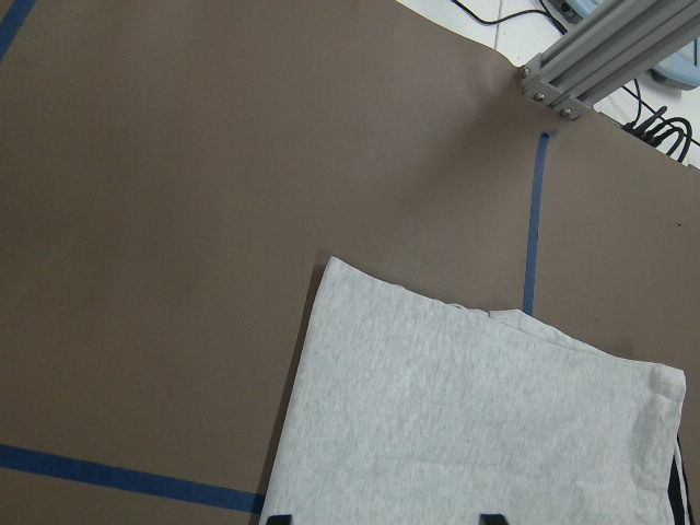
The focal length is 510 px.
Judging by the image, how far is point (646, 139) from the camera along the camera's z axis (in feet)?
2.08

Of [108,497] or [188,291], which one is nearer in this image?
[108,497]

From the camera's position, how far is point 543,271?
0.42 metres

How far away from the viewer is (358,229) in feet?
1.19

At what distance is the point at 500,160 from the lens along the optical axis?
438mm

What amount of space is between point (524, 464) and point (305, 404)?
0.17 metres

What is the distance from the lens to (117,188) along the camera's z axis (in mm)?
303

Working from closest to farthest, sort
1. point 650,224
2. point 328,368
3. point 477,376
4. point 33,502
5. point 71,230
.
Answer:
point 33,502
point 71,230
point 328,368
point 477,376
point 650,224

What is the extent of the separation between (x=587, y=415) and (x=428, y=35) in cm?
34.3

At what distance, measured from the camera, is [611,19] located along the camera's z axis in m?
0.38

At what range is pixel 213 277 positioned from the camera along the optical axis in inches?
12.30

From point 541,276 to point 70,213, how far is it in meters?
0.35

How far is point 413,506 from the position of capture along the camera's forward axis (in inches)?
12.79

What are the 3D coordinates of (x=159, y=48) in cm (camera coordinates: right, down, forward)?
(-12.7, -14.4, 33.8)

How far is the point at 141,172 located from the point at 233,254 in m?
0.07

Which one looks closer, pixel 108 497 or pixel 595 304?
pixel 108 497

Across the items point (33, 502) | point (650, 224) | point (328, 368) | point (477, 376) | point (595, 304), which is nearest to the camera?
point (33, 502)

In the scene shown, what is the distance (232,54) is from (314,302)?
0.18 metres

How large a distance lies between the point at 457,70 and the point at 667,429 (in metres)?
0.36

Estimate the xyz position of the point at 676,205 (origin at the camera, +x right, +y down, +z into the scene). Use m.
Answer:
(0.338, -0.063, 0.526)

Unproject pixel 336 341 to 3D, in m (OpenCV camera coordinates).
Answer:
(-0.009, 0.050, 0.333)

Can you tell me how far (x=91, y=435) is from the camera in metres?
0.26
